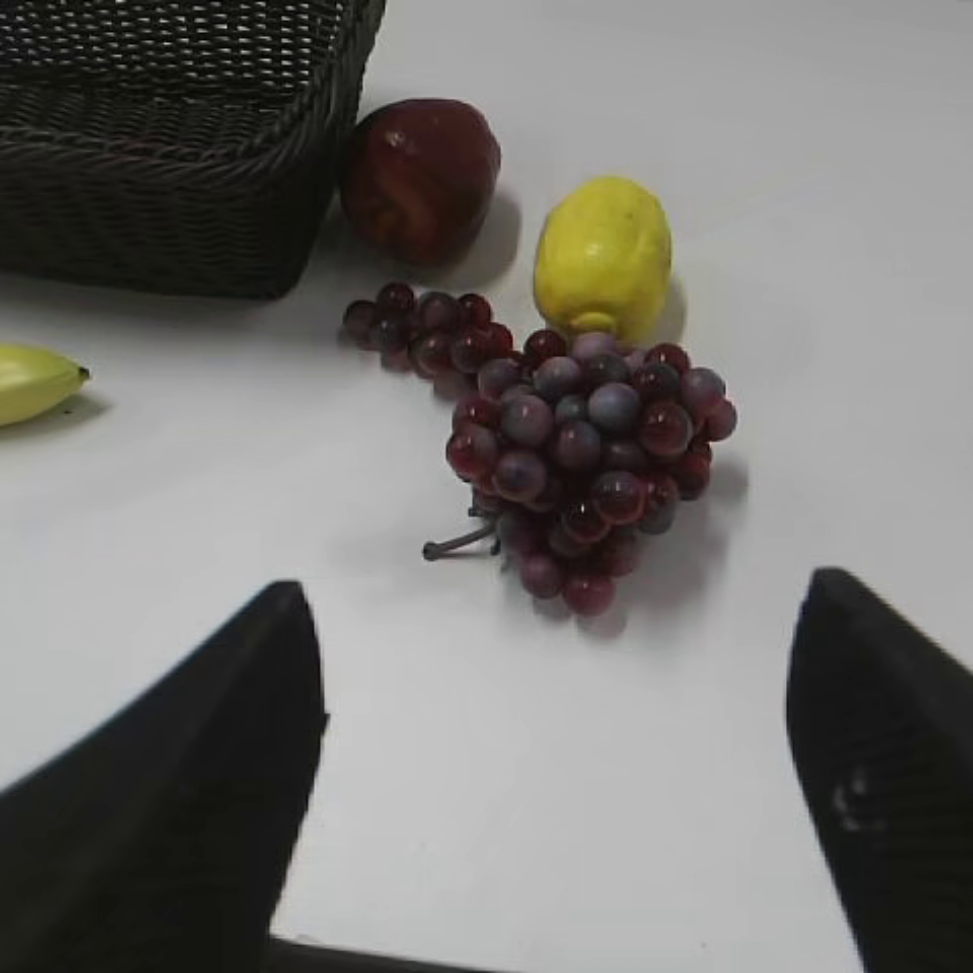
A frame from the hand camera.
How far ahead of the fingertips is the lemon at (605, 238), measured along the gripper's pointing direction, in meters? 0.316 meters
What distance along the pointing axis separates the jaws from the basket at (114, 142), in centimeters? 30.4 centimeters
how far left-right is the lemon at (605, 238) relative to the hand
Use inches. Right: 0.9 inches
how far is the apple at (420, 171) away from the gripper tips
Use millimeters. 359 millimeters
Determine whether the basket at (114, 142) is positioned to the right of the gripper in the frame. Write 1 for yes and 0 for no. 0
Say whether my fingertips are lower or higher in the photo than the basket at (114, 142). Lower
